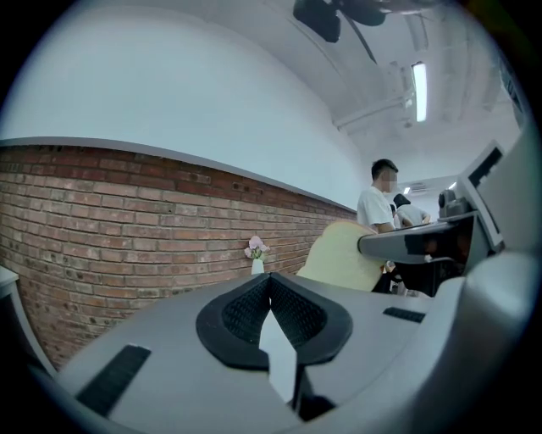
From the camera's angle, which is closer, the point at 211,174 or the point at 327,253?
the point at 327,253

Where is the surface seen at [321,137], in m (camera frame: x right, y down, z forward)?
(0.579, -0.885, 1.281)

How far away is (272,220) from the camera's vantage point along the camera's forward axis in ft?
2.96

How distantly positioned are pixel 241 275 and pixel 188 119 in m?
0.86

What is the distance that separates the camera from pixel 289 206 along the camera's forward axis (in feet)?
3.36

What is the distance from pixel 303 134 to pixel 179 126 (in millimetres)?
988

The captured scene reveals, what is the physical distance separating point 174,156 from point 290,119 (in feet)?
3.06

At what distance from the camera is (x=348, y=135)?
2310mm

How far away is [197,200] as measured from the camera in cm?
59.1

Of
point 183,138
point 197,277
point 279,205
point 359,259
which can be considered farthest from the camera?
point 279,205

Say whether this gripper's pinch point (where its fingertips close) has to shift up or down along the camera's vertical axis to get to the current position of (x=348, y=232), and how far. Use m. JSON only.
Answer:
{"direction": "up", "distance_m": 0.028}

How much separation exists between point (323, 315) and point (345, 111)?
283.7cm

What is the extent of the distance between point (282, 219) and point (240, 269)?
47.2 cm

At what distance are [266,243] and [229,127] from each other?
2.401ft

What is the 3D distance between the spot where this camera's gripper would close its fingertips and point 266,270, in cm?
80.3

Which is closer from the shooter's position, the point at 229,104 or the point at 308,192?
the point at 229,104

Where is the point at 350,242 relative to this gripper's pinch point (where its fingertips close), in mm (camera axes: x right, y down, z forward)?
(103, -14, 50)

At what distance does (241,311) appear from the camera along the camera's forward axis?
0.229ft

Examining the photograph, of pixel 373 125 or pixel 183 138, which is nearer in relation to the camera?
pixel 183 138

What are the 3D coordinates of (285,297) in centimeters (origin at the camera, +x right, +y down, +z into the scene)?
(1.1, 6.0, 8.3)

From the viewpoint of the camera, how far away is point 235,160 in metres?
0.59

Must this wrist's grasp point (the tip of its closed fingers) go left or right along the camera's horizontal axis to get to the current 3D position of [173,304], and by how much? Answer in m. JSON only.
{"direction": "left", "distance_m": 0.065}

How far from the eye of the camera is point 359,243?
0.15m

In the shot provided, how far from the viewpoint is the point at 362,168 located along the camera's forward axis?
111.30 inches

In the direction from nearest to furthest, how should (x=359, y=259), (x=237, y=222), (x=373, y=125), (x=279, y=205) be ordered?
(x=359, y=259), (x=237, y=222), (x=279, y=205), (x=373, y=125)

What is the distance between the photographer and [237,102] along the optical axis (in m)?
0.60

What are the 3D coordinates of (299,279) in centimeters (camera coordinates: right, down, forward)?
(2.3, 5.2, 9.5)
